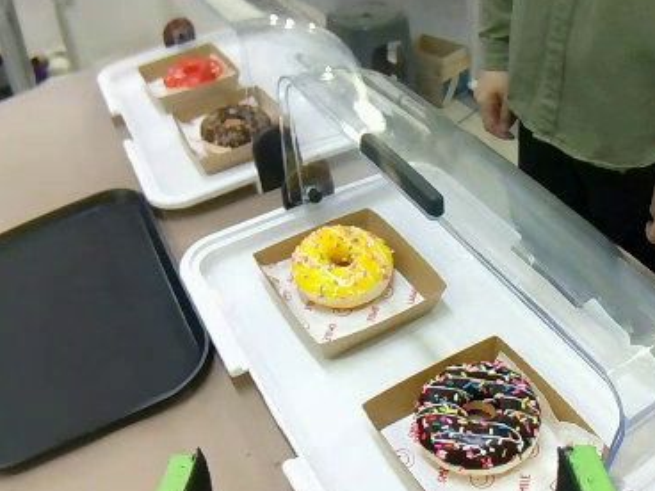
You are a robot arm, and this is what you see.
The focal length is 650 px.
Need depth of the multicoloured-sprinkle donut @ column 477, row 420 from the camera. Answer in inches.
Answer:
17.8
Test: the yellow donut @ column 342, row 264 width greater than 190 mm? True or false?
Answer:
False.
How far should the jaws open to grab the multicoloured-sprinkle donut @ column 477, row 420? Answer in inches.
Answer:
3.6
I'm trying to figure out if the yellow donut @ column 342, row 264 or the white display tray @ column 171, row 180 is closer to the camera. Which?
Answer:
yellow donut
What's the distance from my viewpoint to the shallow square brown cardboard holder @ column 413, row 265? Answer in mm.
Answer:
595
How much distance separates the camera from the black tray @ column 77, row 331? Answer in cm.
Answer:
56.7
